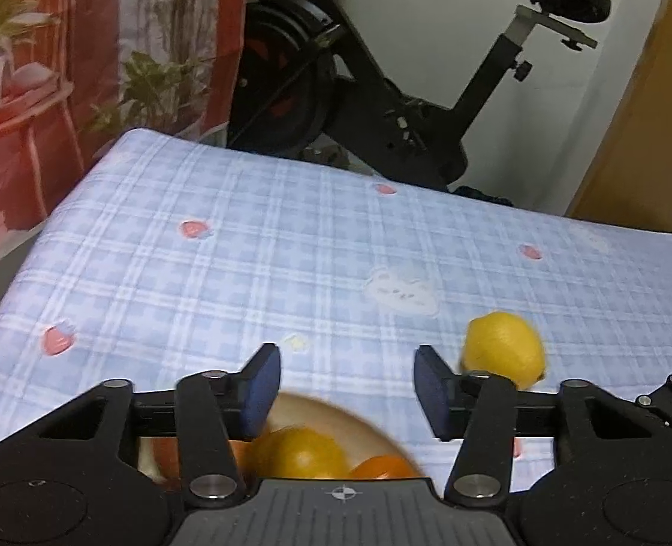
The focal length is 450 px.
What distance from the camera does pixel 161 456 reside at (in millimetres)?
179

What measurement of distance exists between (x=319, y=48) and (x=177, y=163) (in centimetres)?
73.7

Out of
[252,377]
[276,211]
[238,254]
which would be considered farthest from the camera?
[276,211]

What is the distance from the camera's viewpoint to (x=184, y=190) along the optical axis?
1.384 feet

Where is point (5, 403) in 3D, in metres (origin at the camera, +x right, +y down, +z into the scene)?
(-0.211, 0.087, 0.219)

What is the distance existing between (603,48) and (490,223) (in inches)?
38.08

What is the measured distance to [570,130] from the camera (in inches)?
46.03

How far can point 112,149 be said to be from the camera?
0.46 m

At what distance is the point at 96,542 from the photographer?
4.5 centimetres

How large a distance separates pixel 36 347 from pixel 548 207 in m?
1.39

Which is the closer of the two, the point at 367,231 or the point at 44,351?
the point at 44,351

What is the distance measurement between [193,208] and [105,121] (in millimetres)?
557

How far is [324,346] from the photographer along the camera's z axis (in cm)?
31.8

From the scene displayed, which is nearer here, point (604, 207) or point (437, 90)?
point (604, 207)

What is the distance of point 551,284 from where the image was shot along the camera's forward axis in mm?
430

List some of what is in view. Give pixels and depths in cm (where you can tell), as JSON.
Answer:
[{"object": "blue checked tabletop", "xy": [294, 250], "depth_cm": 38.9}, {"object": "orange", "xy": [383, 467], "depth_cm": 21.9}, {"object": "orange-yellow fruit", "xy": [301, 452], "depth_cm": 17.9}, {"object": "exercise bike", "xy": [383, 81]}]

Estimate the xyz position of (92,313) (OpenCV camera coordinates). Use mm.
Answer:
(-177, 31, 290)

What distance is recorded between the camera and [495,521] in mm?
53
